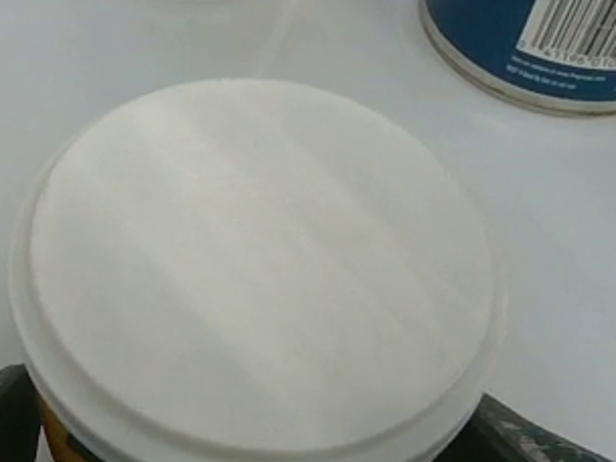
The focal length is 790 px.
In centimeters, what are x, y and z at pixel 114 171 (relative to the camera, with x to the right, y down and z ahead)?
(-2.5, -0.8, 10.3)

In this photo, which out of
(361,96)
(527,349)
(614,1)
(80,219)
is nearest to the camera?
(80,219)

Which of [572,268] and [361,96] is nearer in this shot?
[572,268]

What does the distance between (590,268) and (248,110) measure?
0.119 metres

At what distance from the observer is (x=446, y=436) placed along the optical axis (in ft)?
0.301

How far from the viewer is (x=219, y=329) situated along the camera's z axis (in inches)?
3.53

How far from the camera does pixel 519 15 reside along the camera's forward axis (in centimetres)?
21.7

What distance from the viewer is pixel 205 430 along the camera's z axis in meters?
0.082

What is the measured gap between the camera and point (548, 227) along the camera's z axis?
0.208m

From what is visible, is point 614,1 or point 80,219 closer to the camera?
point 80,219

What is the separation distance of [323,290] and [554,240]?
125 millimetres

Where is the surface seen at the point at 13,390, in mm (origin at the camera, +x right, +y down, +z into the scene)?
(-51, 27, 131)

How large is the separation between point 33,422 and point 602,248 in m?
0.143

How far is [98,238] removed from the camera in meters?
0.095

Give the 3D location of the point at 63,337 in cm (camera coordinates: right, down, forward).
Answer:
(-2.7, 1.2, 8.6)

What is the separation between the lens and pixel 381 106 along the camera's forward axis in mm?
229

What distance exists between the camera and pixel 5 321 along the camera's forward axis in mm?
168

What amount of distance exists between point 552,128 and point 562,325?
0.220 ft

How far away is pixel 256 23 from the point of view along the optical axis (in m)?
0.242

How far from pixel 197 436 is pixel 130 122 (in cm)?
4.8

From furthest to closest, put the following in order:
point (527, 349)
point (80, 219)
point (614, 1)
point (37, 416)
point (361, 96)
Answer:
1. point (361, 96)
2. point (614, 1)
3. point (527, 349)
4. point (37, 416)
5. point (80, 219)

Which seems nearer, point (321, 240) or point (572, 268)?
point (321, 240)
